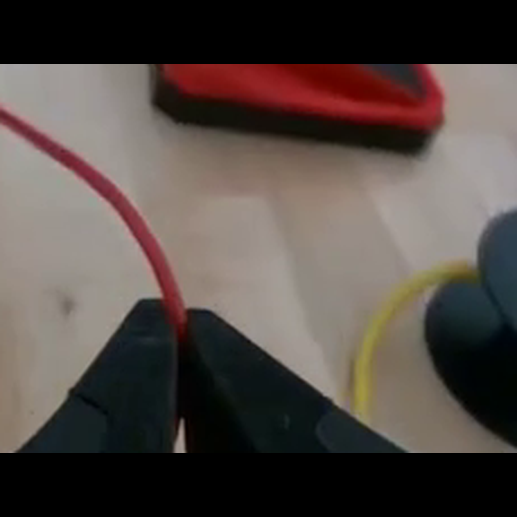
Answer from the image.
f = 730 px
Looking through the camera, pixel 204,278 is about 22.9 centimetres away.
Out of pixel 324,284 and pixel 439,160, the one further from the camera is pixel 439,160.
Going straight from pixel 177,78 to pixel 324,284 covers 9.2 centimetres.
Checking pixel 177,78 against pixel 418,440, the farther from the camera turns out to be pixel 177,78.
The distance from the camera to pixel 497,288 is 21.4 centimetres.
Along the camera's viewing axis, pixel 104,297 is 21.3 centimetres out.
